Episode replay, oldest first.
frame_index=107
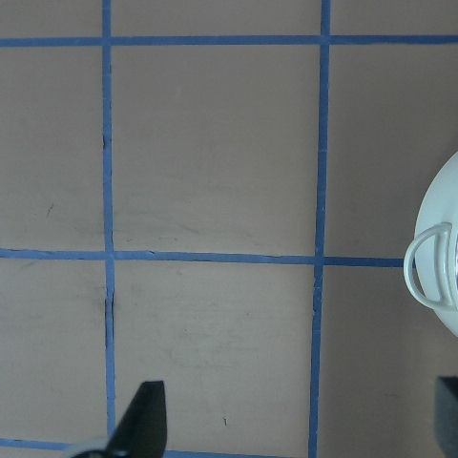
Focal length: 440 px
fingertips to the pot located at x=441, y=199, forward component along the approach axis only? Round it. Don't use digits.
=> ten inches
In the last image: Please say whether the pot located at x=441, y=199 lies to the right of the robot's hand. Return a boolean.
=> true
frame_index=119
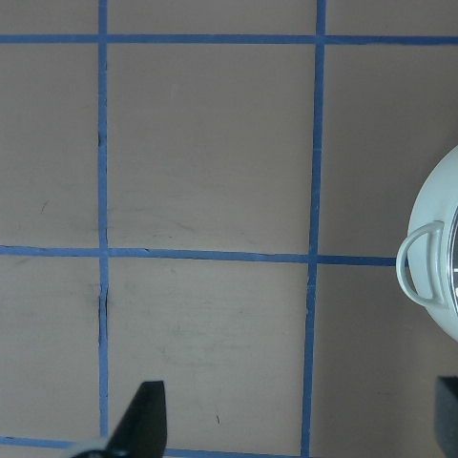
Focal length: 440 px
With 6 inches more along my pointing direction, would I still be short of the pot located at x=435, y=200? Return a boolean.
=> true
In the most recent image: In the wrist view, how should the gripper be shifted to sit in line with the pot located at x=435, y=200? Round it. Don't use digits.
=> six inches to the right, then two inches up
